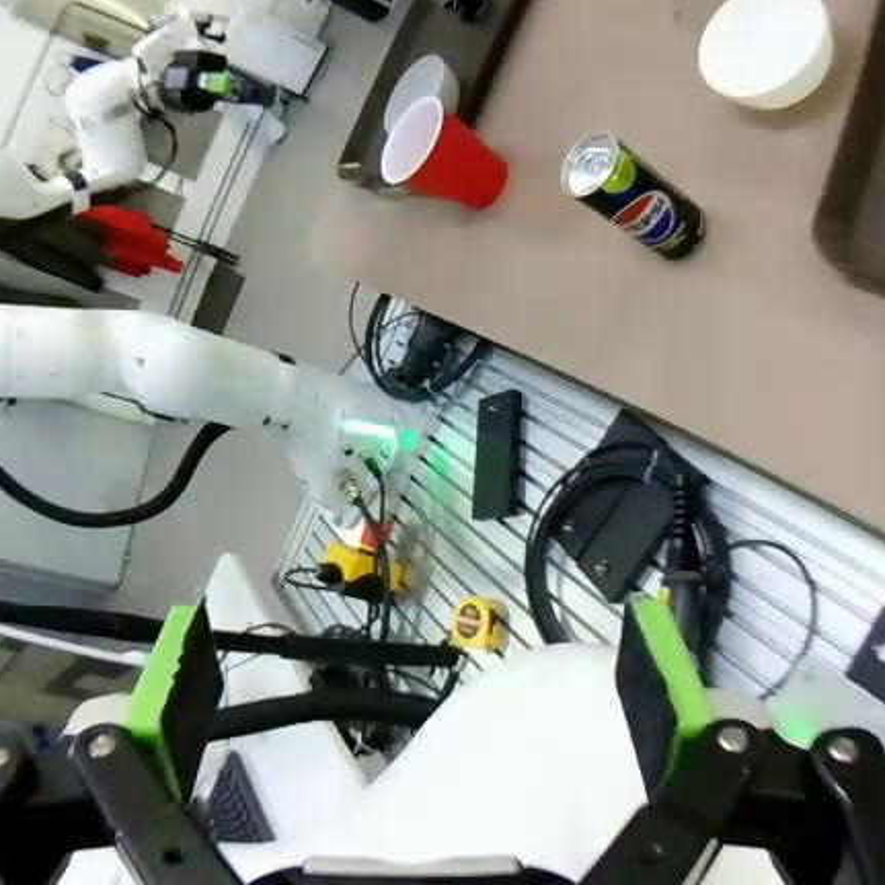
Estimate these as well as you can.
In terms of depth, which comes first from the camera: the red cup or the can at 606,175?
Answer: can
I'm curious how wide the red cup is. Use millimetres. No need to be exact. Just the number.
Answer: 87
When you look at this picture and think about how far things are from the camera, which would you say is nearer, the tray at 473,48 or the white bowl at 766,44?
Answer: white bowl
